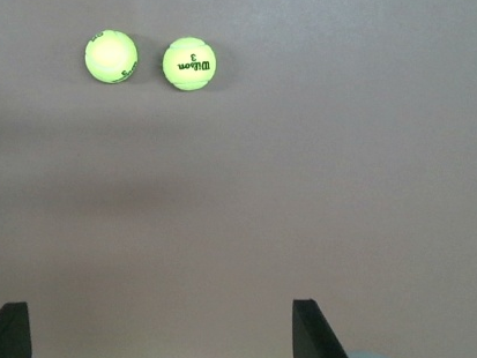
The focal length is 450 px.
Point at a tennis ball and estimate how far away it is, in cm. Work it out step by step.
Position in the image: (189, 60)
Endpoints: (170, 45), (207, 81)
Size in pixels = √((207 - 170)² + (81 - 45)²) = 52 px
Physical size ≈ 6.6 cm
Depth = focal length × physical size / size in pixels = 450 × 6.6 / 52 = 57.1 cm
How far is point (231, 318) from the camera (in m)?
0.687
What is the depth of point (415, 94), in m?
0.610
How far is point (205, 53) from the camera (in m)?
0.560
